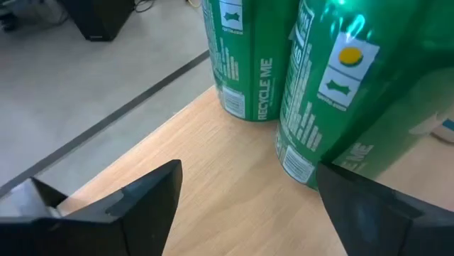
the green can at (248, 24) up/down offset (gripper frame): Up 6.5 centimeters.
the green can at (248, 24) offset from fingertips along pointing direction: 1.6 centimeters.
